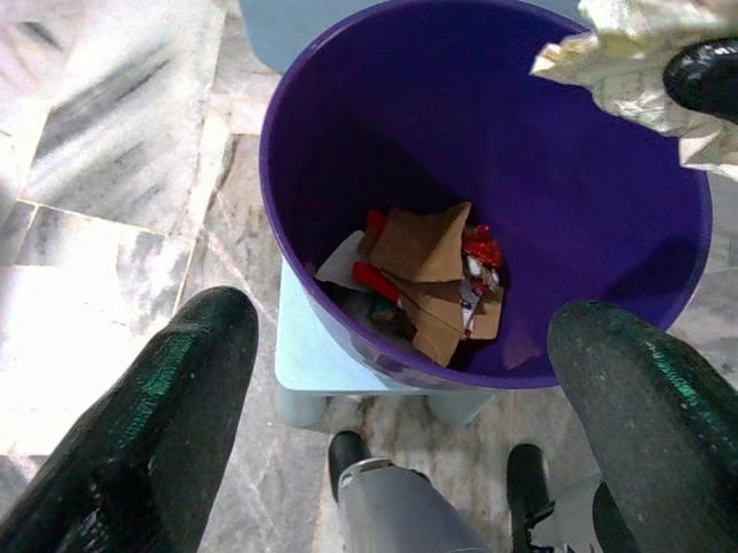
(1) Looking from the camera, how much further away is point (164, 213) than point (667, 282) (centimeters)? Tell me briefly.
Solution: Point (164, 213) is 55.4 centimetres farther back.
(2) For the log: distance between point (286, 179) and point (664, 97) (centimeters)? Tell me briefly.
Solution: The distance is about 22.0 centimetres.
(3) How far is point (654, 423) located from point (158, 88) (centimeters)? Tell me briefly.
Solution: It's about 108.2 centimetres.
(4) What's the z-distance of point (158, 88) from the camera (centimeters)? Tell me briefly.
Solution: Point (158, 88) sits about 95.5 centimetres away.
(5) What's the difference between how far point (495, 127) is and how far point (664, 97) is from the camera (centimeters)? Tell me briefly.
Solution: About 24.7 centimetres.
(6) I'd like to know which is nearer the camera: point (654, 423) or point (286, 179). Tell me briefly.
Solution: The closer one is point (654, 423).
